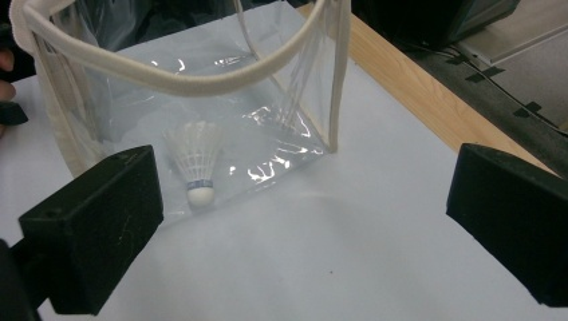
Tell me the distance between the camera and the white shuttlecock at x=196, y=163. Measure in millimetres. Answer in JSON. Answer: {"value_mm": 328}
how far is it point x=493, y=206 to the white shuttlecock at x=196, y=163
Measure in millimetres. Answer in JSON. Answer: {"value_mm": 295}
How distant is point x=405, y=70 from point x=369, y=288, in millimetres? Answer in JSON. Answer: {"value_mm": 338}
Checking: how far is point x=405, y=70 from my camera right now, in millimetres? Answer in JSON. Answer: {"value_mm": 452}
